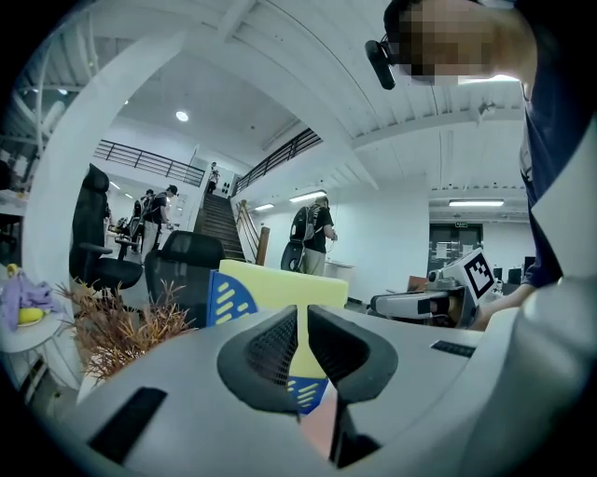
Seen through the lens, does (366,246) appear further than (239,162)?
No

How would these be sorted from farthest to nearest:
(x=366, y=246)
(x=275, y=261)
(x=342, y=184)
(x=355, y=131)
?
(x=275, y=261), (x=342, y=184), (x=366, y=246), (x=355, y=131)

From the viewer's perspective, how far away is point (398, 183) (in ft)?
7.326

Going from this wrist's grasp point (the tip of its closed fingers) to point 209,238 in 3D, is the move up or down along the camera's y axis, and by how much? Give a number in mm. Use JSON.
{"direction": "up", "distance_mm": 47}

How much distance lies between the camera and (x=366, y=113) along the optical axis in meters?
1.235

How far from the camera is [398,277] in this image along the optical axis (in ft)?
6.664

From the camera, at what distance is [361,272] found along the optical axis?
249.4cm

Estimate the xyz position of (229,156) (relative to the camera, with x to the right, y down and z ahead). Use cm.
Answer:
(-322.1, -373.3, 563.0)

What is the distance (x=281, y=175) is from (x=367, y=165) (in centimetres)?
191.3

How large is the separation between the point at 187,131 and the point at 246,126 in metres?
2.650

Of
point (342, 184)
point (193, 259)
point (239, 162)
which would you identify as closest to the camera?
point (193, 259)

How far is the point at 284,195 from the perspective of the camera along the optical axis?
4.129 m

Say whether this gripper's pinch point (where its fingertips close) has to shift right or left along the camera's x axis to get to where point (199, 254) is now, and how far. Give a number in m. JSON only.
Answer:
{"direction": "left", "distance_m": 0.556}

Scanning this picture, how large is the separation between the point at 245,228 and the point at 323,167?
2739 mm

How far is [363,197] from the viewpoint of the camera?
2.719 m

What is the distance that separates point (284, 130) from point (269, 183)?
116.02 inches

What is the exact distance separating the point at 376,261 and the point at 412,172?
176.9cm

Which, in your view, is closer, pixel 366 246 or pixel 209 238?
pixel 209 238

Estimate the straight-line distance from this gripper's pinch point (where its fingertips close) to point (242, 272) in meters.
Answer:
0.154

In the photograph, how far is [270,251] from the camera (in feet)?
15.138

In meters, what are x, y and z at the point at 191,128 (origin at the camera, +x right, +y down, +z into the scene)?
(-4.345, -4.418, 3.972)

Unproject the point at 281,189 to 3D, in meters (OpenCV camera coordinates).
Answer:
(-0.501, -1.323, 3.772)

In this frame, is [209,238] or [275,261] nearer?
[209,238]

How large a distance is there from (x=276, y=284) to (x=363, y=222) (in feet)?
9.131

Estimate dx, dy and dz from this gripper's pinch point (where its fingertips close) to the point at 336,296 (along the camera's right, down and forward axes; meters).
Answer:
(0.055, 0.049, 0.115)

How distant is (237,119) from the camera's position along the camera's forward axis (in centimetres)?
414.9

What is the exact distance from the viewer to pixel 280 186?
3.617 m
